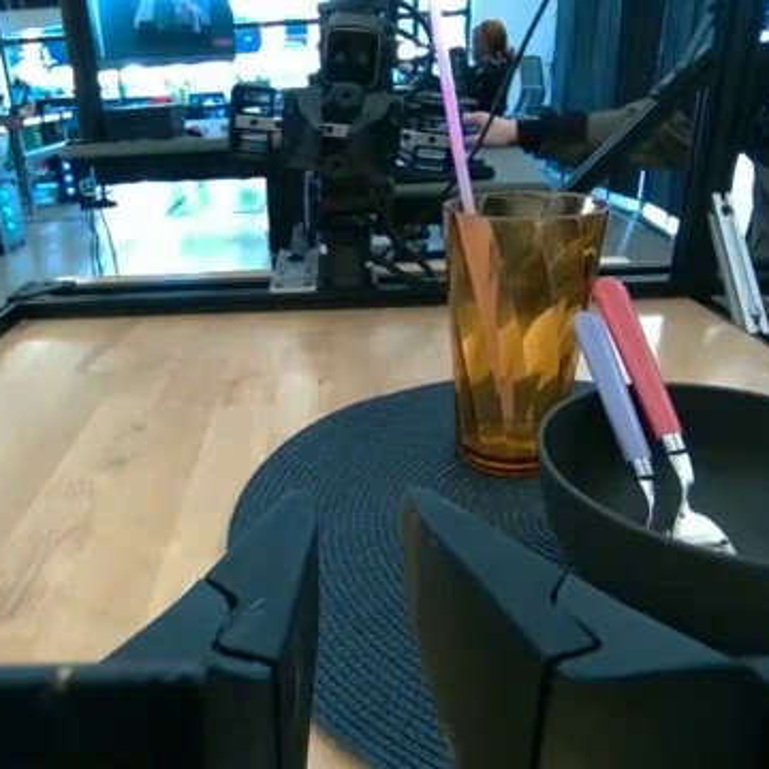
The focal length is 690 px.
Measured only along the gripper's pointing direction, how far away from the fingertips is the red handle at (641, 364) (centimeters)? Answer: 24.1 cm.
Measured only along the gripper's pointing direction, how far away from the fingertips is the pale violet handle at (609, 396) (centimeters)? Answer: 22.7 cm.
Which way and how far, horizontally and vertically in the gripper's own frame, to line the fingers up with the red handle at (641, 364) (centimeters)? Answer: 16.9 cm right and 5.2 cm down.
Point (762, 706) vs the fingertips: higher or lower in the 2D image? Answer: Lower.
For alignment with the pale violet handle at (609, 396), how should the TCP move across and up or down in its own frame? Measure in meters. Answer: 0.149 m right and 0.064 m down.
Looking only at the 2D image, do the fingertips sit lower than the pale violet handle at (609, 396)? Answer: Yes.
